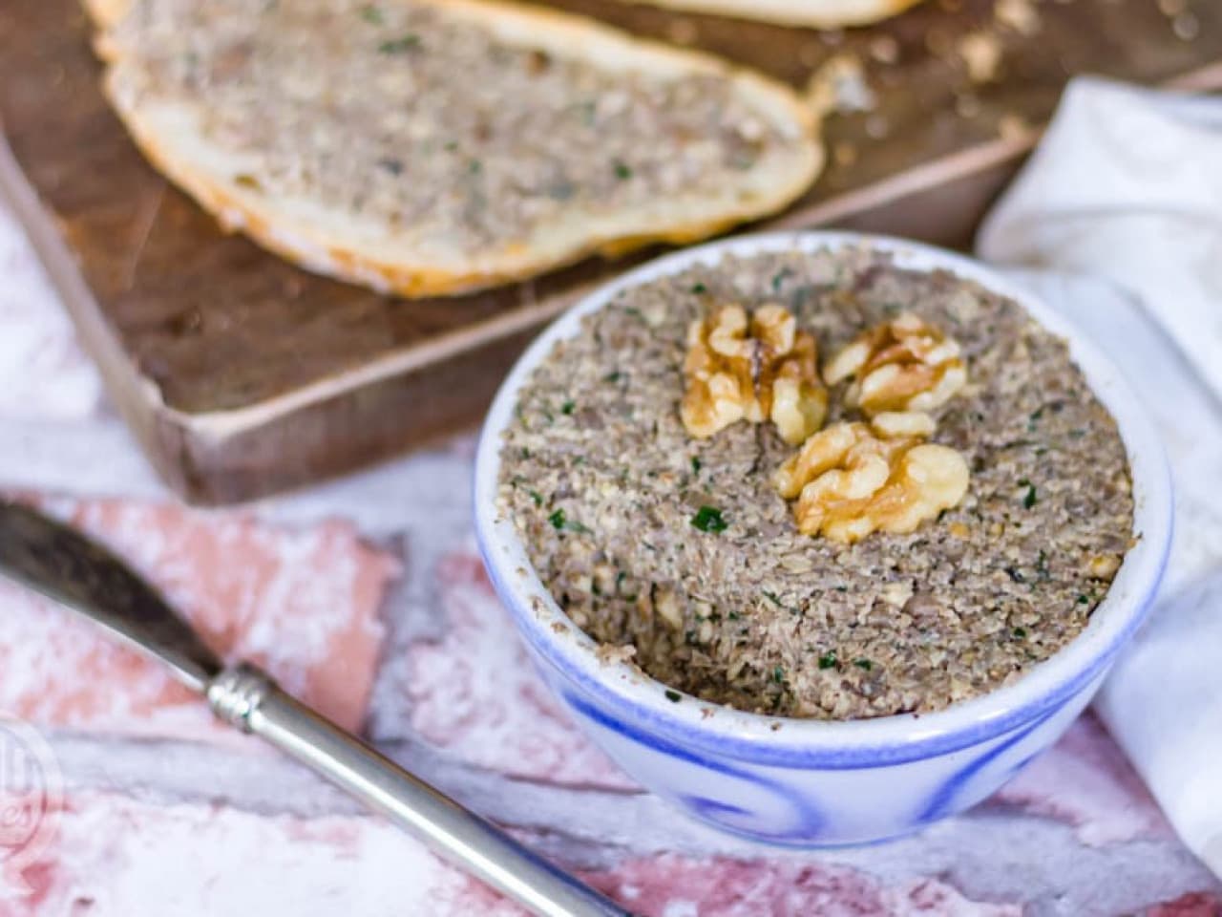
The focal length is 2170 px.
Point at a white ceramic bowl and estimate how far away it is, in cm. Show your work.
Position in the image: (797, 751)
Endpoints: (542, 672), (1148, 604)
Apparent size = sqrt((1148 - 542)^2 + (672 - 604)^2) = 610 px
Actual size ≈ 9.2 cm
Depth = focal length * actual size / apparent size = 2170 * 9.2 / 610 = 32.7 cm
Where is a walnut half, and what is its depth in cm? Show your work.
Position in the image: (869, 481)
Endpoints: (776, 484), (967, 479)
Apparent size = sqrt((967 - 776)^2 + (484 - 479)^2) = 191 px
Actual size ≈ 2.9 cm
Depth = focal length * actual size / apparent size = 2170 * 2.9 / 191 = 32.9 cm
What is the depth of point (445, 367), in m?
0.416
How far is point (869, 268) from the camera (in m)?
0.379
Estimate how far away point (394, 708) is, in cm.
37.9
